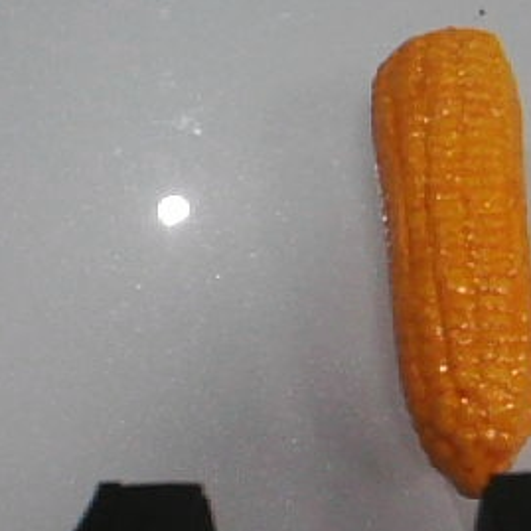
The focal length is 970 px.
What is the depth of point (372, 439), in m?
0.278
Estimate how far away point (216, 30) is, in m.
0.348
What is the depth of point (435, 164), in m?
0.265
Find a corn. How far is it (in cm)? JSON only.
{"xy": [445, 93], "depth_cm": 27.2}
